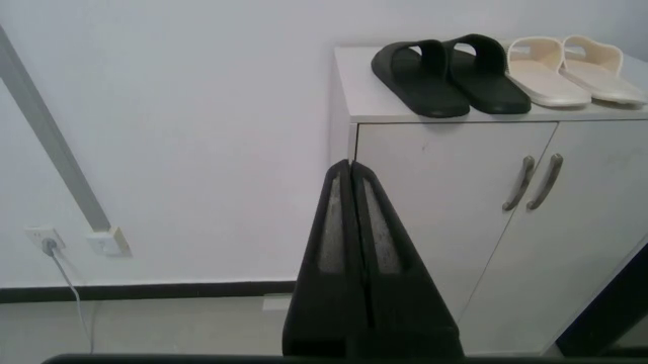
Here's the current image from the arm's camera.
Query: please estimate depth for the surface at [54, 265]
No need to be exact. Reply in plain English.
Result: In this image, the depth of the surface at [54, 265] is roughly 753 mm.
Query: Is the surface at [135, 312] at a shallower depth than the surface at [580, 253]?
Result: No
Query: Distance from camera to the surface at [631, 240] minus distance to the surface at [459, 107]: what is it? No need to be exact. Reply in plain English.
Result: Subtracting the depth of the surface at [459, 107] from that of the surface at [631, 240] gives 138 mm.
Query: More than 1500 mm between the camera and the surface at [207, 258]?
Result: No
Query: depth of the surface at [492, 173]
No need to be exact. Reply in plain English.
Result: Looking through the camera, the surface at [492, 173] is about 360 mm away.
